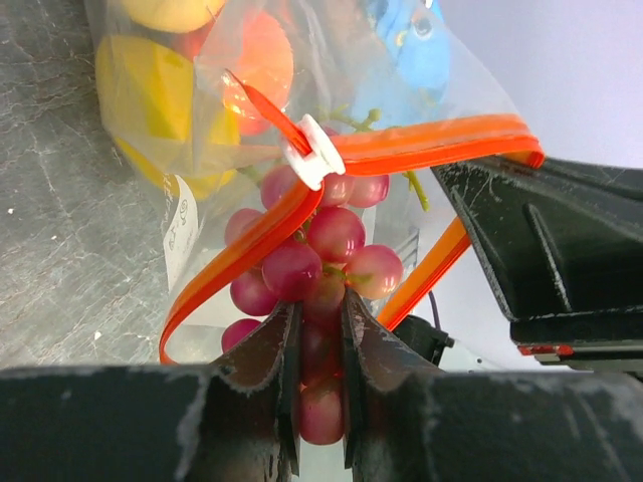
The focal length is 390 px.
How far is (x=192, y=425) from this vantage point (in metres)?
0.033

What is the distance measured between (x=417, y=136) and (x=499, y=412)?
0.098m

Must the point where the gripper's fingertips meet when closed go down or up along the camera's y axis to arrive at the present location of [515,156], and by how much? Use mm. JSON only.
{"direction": "up", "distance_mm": 48}

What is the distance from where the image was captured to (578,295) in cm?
15.3

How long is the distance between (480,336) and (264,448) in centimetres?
81.5

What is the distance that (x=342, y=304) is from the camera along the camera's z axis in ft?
0.401

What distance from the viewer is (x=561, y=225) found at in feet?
0.454

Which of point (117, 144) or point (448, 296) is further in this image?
point (448, 296)

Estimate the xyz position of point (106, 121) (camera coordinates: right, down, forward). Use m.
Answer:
(-0.128, -0.069, 0.225)

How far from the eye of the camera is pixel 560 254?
14.8 centimetres

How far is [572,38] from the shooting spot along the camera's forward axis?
1.753 feet

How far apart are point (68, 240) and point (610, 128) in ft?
2.149

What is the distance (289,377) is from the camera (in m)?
0.076

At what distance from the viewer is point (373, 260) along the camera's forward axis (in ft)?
0.446

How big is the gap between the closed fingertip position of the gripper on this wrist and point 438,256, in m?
0.062

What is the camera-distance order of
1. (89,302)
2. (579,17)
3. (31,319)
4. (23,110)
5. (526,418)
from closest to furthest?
(526,418) < (23,110) < (31,319) < (89,302) < (579,17)

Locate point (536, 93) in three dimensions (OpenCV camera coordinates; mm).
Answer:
(310, -218, 578)

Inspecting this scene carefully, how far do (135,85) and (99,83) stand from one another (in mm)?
33

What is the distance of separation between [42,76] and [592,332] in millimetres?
283

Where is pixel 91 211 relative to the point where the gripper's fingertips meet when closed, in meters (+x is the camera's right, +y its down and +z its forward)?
(-0.142, -0.037, 0.089)

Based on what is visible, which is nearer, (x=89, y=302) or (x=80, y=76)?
(x=80, y=76)

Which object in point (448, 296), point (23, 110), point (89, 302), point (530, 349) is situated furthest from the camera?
point (448, 296)

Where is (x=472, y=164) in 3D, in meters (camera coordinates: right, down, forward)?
(0.049, -0.026, 0.133)

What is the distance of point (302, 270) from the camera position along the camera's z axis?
12.5 cm

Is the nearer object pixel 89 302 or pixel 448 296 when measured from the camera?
pixel 89 302

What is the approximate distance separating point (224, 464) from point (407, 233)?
28.14 inches

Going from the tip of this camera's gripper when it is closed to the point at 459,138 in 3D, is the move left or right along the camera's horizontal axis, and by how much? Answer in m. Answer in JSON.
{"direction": "right", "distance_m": 0.043}
